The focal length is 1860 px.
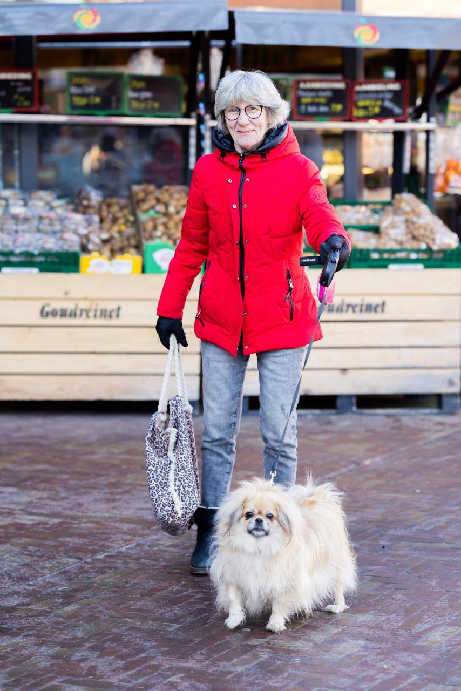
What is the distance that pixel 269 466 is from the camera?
26.9 feet

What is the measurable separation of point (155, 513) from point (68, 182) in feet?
37.6

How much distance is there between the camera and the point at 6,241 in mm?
16250

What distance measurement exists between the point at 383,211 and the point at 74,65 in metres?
3.89

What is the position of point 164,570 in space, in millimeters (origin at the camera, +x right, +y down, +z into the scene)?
(-309, 1060, 8773)

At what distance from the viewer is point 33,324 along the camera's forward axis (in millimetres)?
15734

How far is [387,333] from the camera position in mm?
16062

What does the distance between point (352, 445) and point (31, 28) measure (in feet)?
13.3

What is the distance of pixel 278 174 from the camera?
7859mm

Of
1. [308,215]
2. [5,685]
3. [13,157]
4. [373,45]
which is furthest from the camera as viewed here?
[13,157]

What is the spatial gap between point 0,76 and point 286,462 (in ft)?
31.8

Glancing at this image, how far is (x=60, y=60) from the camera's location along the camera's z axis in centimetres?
1916

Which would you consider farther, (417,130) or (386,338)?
(417,130)

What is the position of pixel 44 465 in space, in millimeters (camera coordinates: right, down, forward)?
(-1280, 827, 12805)

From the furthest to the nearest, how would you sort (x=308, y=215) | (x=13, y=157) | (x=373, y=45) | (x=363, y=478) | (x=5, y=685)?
(x=13, y=157) > (x=373, y=45) > (x=363, y=478) > (x=308, y=215) > (x=5, y=685)

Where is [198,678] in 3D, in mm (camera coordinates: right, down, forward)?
(-111, 1157, 6457)

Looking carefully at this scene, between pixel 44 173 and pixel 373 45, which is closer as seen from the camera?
pixel 373 45

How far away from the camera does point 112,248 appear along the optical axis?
16.5 metres

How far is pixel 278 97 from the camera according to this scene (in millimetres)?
7926

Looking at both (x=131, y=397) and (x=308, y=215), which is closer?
(x=308, y=215)

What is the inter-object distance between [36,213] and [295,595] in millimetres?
10230

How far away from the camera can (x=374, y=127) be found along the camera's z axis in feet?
56.1

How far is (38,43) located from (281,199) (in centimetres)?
1150
